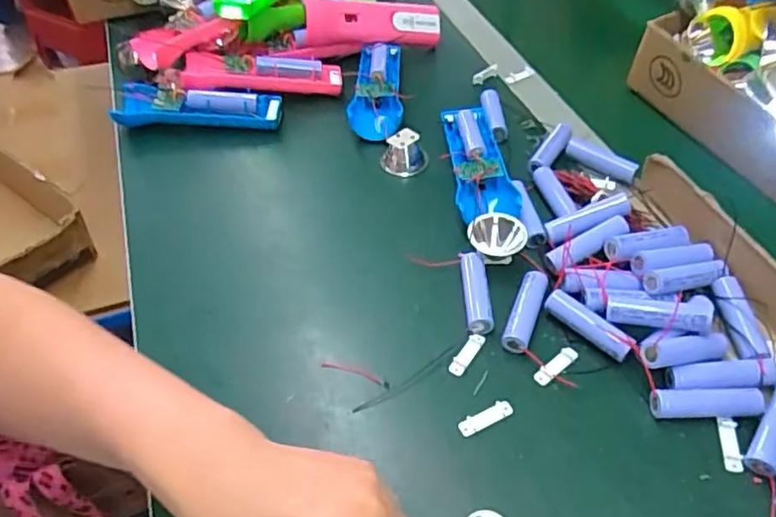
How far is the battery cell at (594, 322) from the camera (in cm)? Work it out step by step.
Endpoints: (547, 298), (630, 354)
Real span ≈ 7.0 cm
Span in pixels = sqrt((630 - 547)^2 + (354 - 298)^2) = 100 px
Focal length ≈ 600 px
Distance from the camera = focal length * real span / span in pixels = 600 * 7.0 / 100 = 42.0 cm
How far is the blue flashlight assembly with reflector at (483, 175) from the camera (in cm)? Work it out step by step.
Endpoints: (474, 106), (501, 262)
Real span ≈ 13.6 cm
Span in pixels = sqrt((501 - 474)^2 + (262 - 106)^2) = 158 px
Distance from the camera = focal length * real span / span in pixels = 600 * 13.6 / 158 = 51.6 cm
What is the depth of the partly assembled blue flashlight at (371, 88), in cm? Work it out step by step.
Endpoints: (375, 44), (375, 143)
Real span ≈ 10.0 cm
Span in pixels = 143 - 44 = 99 px
Distance from the camera = focal length * real span / span in pixels = 600 * 10.0 / 99 = 60.6 cm
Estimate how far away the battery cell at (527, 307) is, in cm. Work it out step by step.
Endpoints: (539, 270), (511, 352)
Real span ≈ 6.2 cm
Span in pixels = sqrt((539 - 511)^2 + (352 - 270)^2) = 87 px
Distance from the camera = focal length * real span / span in pixels = 600 * 6.2 / 87 = 42.8 cm
